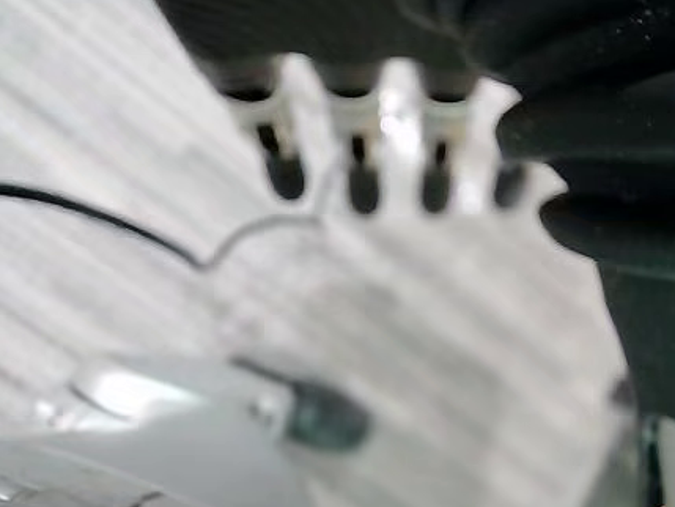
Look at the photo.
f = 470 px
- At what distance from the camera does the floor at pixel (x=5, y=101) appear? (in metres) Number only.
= 0.573
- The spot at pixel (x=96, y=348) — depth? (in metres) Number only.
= 0.521
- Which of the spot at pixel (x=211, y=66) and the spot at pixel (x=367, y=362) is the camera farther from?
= spot at pixel (x=367, y=362)
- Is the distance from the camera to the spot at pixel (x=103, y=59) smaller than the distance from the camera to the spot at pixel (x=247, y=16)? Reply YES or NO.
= NO
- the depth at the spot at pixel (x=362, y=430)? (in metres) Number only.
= 0.553
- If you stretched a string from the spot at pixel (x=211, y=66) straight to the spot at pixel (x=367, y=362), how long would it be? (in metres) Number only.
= 0.499
